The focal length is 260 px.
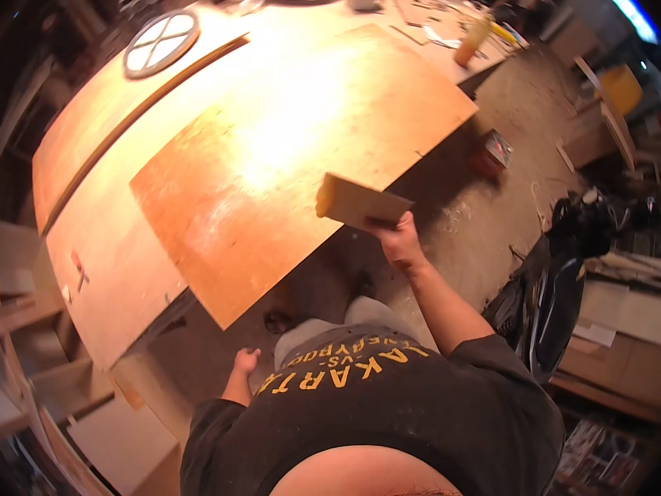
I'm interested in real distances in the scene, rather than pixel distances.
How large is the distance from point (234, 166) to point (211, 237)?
8.67 inches

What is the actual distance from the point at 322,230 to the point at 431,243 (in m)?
1.192

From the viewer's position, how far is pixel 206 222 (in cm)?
65.9

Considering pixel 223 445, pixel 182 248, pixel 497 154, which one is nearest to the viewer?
pixel 223 445

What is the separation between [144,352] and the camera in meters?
1.267

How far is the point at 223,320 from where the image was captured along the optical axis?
644mm

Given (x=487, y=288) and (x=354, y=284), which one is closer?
(x=354, y=284)

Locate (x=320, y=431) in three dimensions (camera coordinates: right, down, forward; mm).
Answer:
(-9, 166, 187)

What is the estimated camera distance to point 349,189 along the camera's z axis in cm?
35.6

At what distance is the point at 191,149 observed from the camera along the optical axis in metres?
0.681

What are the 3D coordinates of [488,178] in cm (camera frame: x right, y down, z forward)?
(117.0, -51.4, 157.8)

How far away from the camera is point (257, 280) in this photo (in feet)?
2.169

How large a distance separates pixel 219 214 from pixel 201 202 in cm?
7.4

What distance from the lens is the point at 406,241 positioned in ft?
1.262

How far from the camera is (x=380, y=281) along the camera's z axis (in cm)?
141.8

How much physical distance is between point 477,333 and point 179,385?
1.848 m

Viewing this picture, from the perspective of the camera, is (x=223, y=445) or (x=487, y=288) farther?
(x=487, y=288)

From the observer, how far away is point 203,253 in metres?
0.655

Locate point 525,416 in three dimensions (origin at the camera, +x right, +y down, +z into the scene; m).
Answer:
(0.186, 0.160, 0.147)

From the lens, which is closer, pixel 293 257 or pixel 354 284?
pixel 293 257

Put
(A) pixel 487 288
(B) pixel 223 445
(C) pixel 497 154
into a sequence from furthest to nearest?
(A) pixel 487 288 > (C) pixel 497 154 > (B) pixel 223 445

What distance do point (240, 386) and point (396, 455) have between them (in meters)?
0.506

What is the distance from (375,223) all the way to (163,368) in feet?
5.786
